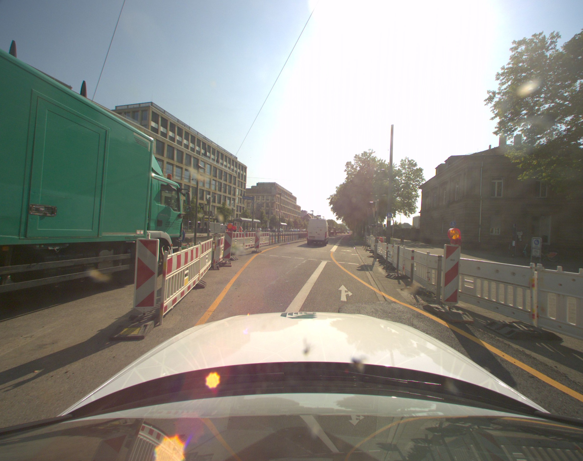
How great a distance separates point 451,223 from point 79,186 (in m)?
28.5

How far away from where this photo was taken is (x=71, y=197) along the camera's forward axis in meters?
3.73

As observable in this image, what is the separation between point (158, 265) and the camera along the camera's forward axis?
344cm

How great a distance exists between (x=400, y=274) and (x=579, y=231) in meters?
26.9

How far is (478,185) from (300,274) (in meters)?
25.4

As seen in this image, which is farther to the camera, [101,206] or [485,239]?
[485,239]

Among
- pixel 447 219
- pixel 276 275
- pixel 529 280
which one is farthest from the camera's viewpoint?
pixel 447 219

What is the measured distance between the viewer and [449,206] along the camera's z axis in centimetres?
2726

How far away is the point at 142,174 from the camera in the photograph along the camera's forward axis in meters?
5.20

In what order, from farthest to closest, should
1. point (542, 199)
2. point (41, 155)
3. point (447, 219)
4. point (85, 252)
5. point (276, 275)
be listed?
point (447, 219) → point (542, 199) → point (276, 275) → point (85, 252) → point (41, 155)

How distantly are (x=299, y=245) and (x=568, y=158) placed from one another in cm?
1965

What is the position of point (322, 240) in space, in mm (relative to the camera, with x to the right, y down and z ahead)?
(2569, 1093, 20793)

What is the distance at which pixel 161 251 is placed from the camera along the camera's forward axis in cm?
349

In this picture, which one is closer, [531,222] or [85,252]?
[85,252]

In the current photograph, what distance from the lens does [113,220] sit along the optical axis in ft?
14.8

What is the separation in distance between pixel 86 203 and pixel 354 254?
13.5m

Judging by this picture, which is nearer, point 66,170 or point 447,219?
point 66,170

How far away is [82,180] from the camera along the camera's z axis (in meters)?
3.88

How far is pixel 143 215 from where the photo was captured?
5285 millimetres

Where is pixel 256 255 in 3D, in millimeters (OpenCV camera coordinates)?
(-2023, 1340, 11377)

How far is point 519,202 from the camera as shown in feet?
71.9

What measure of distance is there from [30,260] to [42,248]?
0.74 feet

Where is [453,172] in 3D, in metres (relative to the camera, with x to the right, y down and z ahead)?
(19.36, -6.86, 26.81)
